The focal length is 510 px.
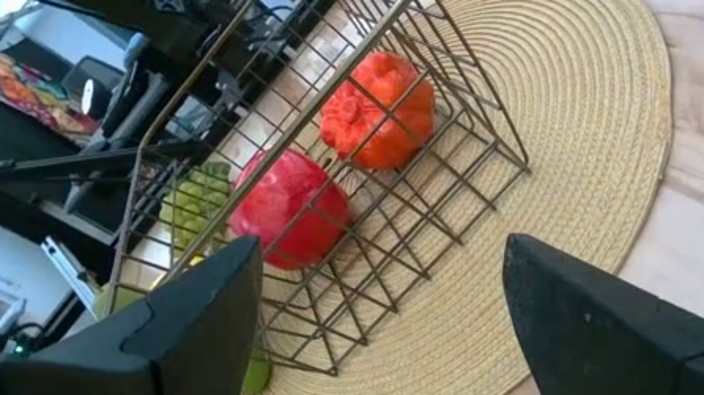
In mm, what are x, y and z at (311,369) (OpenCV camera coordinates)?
(-24, 99, 300)

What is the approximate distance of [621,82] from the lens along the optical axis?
255mm

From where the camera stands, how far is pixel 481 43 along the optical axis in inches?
14.59

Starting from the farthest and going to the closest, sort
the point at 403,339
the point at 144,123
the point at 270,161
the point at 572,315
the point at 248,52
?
the point at 144,123
the point at 248,52
the point at 403,339
the point at 270,161
the point at 572,315

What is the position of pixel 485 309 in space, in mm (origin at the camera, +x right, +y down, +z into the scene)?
(62, 52, 244)

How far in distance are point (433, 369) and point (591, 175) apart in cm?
11.7

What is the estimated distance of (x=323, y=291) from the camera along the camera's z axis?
1.144 feet

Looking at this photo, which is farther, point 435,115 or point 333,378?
point 435,115

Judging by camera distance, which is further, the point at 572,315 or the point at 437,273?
the point at 437,273

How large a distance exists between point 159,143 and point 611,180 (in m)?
0.680

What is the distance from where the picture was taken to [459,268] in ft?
0.887

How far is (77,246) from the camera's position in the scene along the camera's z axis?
77.6 cm

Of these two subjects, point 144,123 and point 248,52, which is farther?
point 144,123

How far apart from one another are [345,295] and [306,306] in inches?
1.64

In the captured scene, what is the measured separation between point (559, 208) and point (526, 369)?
0.076m

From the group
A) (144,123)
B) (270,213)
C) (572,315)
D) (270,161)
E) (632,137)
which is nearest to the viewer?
(572,315)

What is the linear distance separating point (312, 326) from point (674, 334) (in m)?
0.285

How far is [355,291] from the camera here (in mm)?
308

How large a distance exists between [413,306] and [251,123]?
477 mm

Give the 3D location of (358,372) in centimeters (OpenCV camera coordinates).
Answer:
(0.3, 9.5, 28.5)

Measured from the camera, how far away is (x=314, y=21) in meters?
0.726

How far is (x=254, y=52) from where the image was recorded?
71.0 centimetres

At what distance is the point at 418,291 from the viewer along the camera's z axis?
28.5 cm
